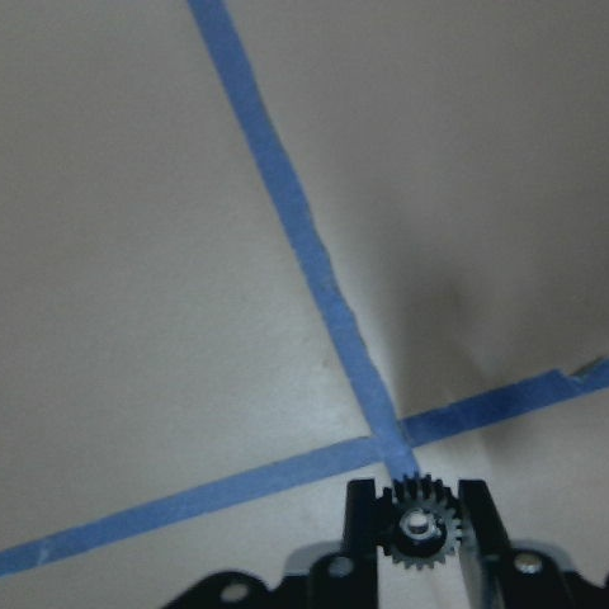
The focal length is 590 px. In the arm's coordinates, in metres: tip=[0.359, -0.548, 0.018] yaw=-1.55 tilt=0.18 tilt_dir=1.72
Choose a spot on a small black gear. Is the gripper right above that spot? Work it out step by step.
Small black gear: pixel (423, 523)
Where the gripper would land: (416, 516)
Gap right in the image ≈ 0.003 m
Gap up in the image ≈ 0.005 m
Image right, in the arm's axes = (cos(yaw), sin(yaw)) = (cos(-1.55), sin(-1.55)) = (0.021, -1.000)
Image up, in the arm's axes = (-sin(yaw), cos(yaw)) = (1.000, 0.021)
Move = gap right × image right + gap up × image up = 0.003 × (0.021, -1.000) + 0.005 × (1.000, 0.021) = (0.005, -0.003) m
New position = tip + move = (0.359, -0.548) + (0.005, -0.003) = (0.364, -0.551) m
Length of the move = √(0.005² + (-0.003)²) = 0.006 m
Lined up (within 0.02 m)? 0.006 < 0.02, so yes
